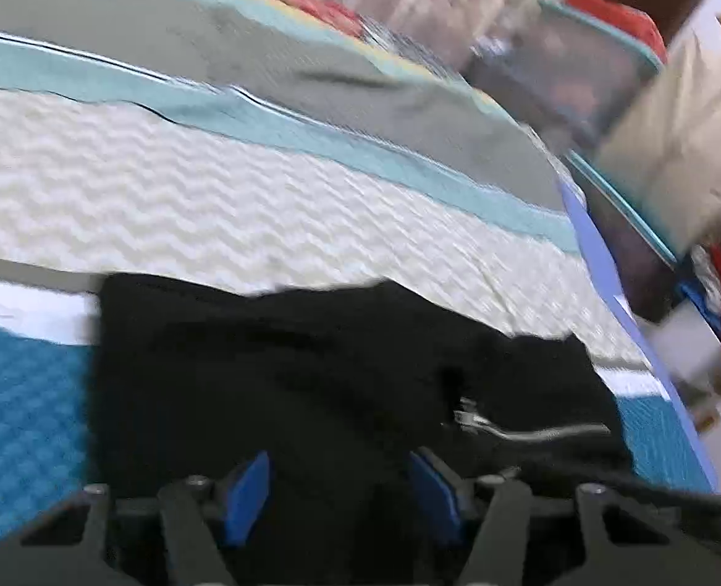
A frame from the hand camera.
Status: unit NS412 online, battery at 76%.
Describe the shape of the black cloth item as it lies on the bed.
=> roughly rectangular
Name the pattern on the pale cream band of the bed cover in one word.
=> zigzag
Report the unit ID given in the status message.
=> NS412
Estimate how far from the lens the striped woven bedspread at <149, 186> is. Measure in millimetres.
=> Around 341 millimeters.
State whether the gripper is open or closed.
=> The gripper is open.
Where along the depth axis is the spot at <87, 156>, counting from the camera in millimetres?
=> Around 328 millimeters.
